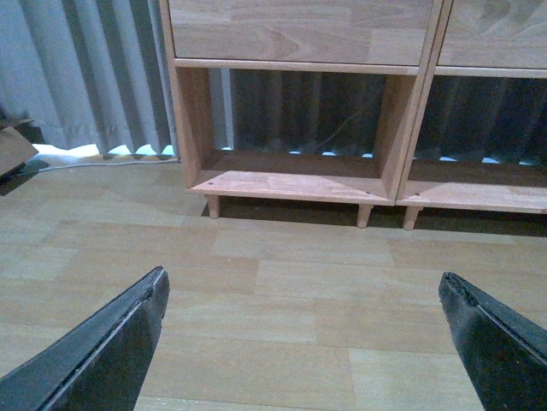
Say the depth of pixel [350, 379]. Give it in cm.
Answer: About 63.0 cm
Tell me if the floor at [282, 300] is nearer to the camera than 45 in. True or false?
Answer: True
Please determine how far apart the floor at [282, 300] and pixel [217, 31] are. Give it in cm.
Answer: About 62.3 cm
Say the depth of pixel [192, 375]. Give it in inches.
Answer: About 24.8 in
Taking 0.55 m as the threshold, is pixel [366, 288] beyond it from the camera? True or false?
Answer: True
